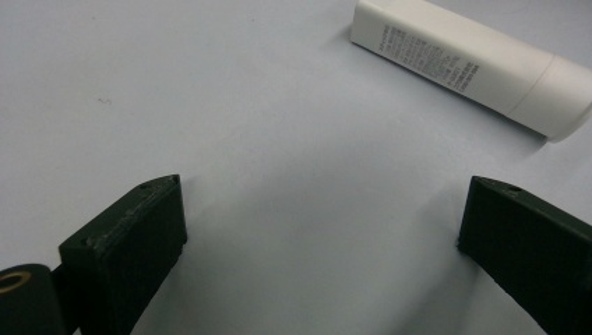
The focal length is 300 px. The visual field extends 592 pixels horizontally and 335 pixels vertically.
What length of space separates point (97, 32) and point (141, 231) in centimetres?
12.7

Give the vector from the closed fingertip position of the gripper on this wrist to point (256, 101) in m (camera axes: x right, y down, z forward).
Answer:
(-0.026, -0.035, 0.011)

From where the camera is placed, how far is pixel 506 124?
0.392ft

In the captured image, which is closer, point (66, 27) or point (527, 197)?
point (527, 197)

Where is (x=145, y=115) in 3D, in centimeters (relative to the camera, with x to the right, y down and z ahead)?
(-6.1, -2.1, 12.2)

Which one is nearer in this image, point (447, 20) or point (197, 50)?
point (447, 20)

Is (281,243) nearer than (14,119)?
Yes

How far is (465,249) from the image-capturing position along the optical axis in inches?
3.76

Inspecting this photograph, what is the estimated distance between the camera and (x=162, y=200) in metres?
0.074

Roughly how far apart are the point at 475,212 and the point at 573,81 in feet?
0.202

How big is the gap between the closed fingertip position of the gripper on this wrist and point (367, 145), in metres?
0.024

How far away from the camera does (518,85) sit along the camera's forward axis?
10.5 cm

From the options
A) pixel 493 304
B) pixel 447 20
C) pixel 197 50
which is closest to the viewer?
pixel 493 304

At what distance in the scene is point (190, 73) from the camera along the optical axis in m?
0.132

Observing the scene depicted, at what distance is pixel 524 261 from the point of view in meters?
0.067

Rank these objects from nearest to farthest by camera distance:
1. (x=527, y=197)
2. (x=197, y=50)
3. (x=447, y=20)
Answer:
(x=527, y=197) < (x=447, y=20) < (x=197, y=50)

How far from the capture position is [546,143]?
0.380ft

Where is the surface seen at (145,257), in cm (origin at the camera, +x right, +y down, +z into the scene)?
(-3.3, 2.0, 6.6)

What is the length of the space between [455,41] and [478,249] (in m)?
0.074

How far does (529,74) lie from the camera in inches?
4.05

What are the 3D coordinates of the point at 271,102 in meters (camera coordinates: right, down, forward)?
(-0.010, -0.027, 0.125)

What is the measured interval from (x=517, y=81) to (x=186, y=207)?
0.405 feet

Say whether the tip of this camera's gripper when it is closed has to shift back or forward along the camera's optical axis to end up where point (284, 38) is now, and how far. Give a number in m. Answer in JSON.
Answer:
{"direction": "forward", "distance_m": 0.027}

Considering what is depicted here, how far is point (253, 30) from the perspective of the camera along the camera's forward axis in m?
0.143

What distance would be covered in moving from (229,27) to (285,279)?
11.7cm

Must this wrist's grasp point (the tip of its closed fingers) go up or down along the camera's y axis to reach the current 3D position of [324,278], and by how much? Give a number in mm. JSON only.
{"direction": "down", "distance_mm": 27}

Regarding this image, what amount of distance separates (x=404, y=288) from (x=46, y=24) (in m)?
0.197
